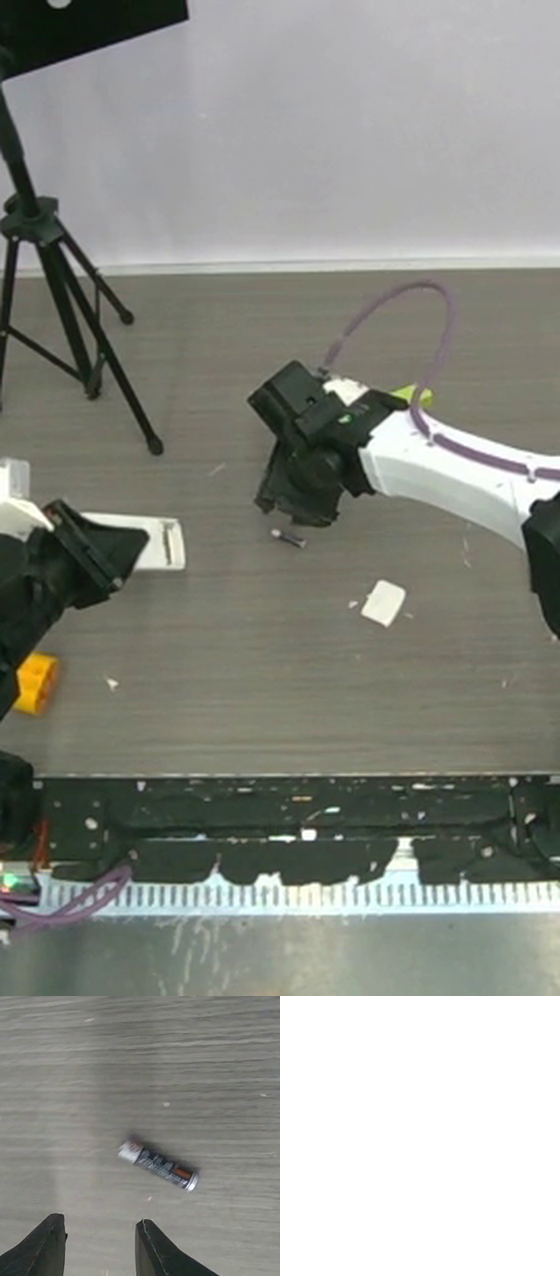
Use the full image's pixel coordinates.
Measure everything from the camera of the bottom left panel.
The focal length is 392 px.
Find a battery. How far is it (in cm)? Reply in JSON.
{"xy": [158, 1166], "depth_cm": 19.9}
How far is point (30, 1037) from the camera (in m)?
0.198
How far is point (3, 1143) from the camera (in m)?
0.230
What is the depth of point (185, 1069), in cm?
18.3
